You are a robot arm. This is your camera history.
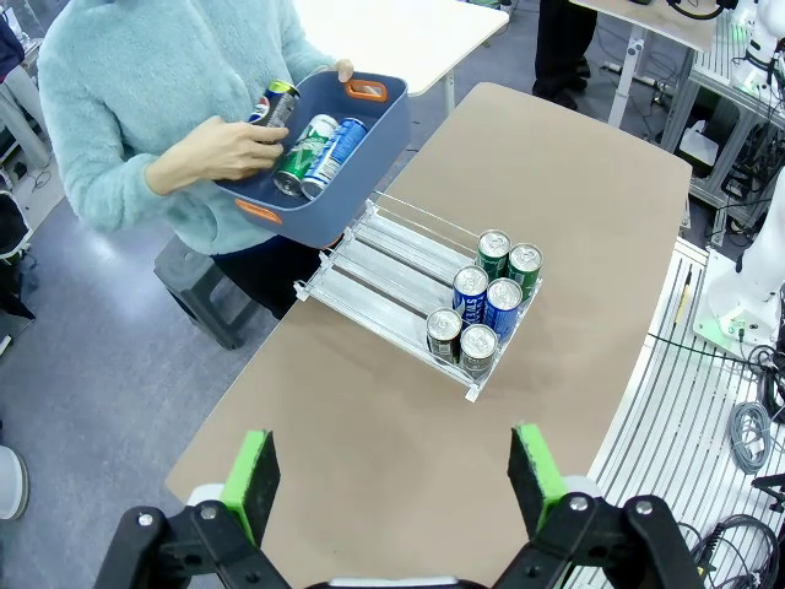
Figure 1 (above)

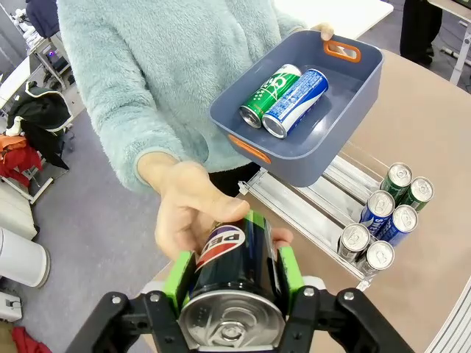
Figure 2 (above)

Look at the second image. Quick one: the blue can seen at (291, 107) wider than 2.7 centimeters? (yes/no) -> Yes
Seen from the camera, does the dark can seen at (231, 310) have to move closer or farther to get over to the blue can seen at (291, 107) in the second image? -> farther
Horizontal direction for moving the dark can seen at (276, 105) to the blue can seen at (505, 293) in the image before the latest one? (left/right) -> right
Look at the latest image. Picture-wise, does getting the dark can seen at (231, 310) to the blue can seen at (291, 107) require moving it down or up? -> up
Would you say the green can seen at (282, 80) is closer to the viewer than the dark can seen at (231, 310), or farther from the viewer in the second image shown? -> farther
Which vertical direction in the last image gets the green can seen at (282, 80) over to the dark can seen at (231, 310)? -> down
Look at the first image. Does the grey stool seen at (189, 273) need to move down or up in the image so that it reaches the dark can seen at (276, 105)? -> up
